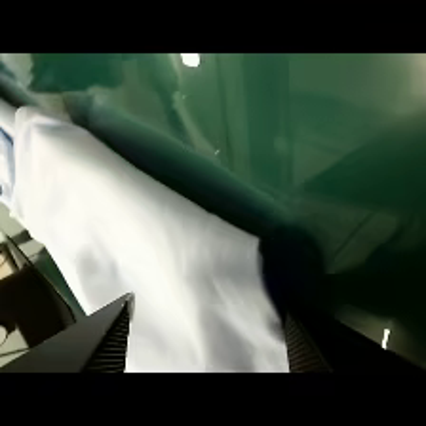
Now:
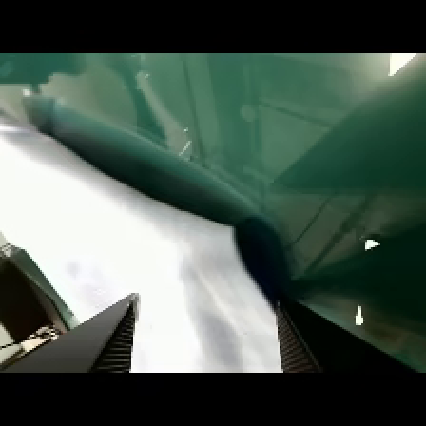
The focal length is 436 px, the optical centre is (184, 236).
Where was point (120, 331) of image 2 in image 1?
on the gripper
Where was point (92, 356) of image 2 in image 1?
on the gripper
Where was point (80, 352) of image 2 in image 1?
on the gripper
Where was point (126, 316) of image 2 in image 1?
on the gripper
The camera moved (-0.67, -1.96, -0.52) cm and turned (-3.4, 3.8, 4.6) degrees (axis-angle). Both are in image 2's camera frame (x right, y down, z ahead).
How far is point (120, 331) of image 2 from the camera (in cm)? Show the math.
Same point in image 1: it moves with the camera, so can't triangulate
Estimated depth: about 14.1 cm
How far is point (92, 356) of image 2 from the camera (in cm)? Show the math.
Same point in image 1: it moves with the camera, so can't triangulate
Estimated depth: about 11.7 cm
